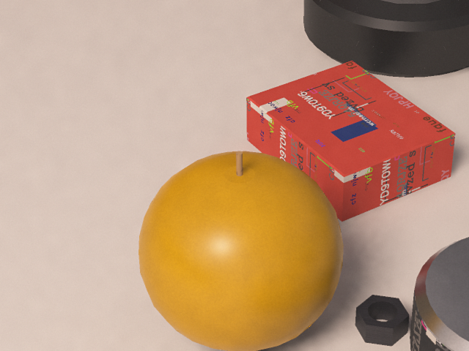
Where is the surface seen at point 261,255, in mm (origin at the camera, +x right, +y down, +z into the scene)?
(10, 30, 455)

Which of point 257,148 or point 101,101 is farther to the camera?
point 101,101

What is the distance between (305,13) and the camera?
70.7 centimetres

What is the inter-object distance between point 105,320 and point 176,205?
0.256ft

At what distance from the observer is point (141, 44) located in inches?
28.12

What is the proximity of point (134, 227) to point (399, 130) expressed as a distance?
13.5 centimetres

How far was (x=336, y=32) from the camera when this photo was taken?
0.678 meters

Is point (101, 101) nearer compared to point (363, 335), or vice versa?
point (363, 335)

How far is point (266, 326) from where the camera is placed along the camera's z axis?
0.466 metres

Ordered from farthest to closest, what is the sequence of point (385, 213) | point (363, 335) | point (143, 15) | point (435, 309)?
point (143, 15) > point (385, 213) > point (363, 335) > point (435, 309)

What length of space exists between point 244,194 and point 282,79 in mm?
224

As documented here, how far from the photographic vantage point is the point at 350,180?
0.560 meters

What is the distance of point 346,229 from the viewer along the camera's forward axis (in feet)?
1.863

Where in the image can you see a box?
[351,137]

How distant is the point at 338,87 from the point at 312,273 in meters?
0.176

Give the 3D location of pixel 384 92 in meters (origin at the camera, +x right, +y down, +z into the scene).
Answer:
(0.075, -0.042, 0.614)

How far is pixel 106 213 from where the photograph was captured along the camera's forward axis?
58.1cm

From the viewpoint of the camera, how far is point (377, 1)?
0.678m
